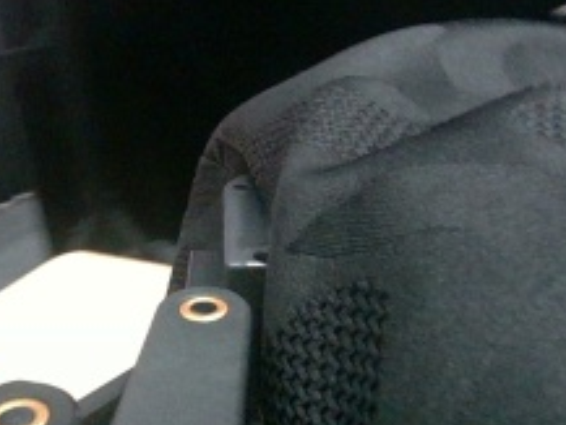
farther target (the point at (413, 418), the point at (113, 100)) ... point at (113, 100)
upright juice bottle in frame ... No.
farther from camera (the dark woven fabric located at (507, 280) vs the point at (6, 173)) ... point at (6, 173)
